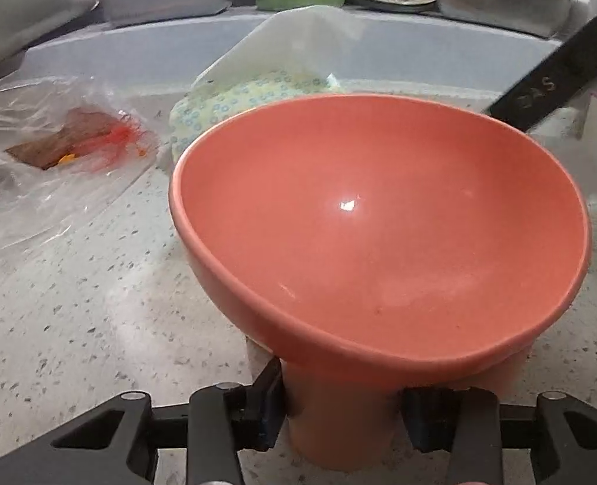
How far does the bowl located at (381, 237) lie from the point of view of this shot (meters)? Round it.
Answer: 0.18 meters.
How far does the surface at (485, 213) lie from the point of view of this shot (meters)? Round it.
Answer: 0.16 meters.
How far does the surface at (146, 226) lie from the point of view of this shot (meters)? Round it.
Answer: 0.26 meters.
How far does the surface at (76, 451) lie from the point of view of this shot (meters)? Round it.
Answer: 0.07 meters.
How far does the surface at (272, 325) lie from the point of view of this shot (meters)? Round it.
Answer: 0.10 meters.
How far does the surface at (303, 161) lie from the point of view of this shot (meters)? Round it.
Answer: 0.19 meters.
